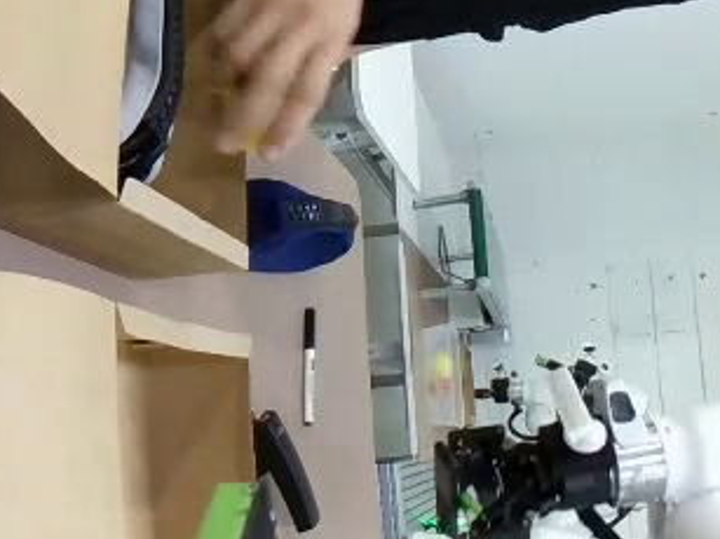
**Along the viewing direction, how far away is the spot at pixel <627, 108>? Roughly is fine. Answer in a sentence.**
The depth is 3.3 m.

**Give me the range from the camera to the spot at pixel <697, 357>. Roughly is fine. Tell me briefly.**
3.0 m.

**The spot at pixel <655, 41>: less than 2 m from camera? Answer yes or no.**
no

